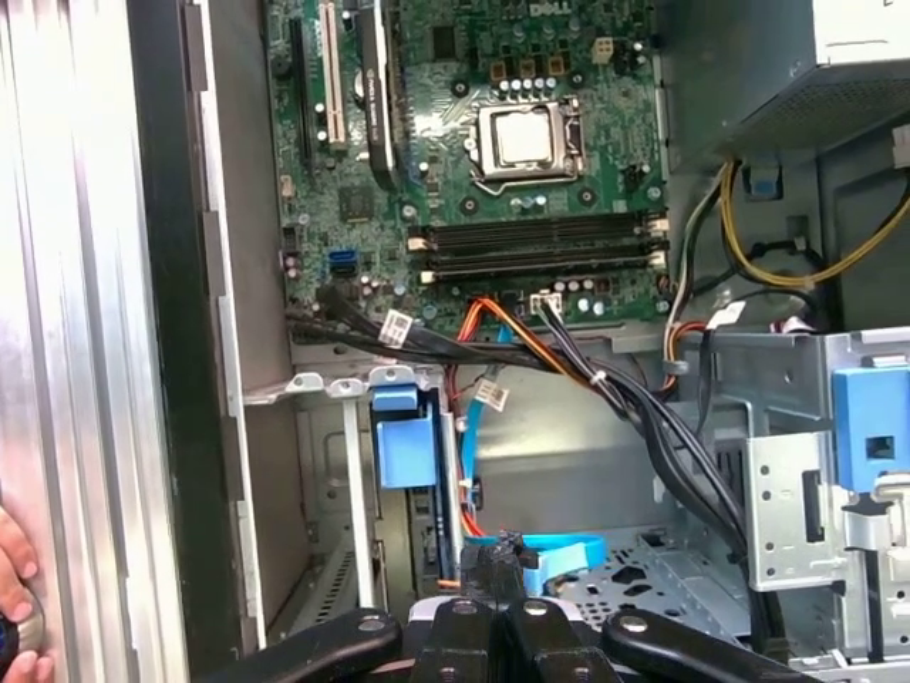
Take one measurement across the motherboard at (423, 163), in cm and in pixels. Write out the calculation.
Physical span ≈ 24.3 cm
Endpoints: (277, 171), (658, 152)
Span in pixels = √((658 - 277)² + (171 - 152)²) = 381 px
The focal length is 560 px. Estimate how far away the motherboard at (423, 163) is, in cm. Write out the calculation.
Depth = focal length × physical span / span in pixels = 560 × 24.3 / 381 = 35.7 cm
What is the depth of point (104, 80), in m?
0.368
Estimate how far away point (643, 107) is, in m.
0.358
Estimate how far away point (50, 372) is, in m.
0.372
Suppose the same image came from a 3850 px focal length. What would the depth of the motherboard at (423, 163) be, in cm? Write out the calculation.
Depth = focal length × physical span / span in pixels = 3850 × 24.3 / 381 = 245.6 cm
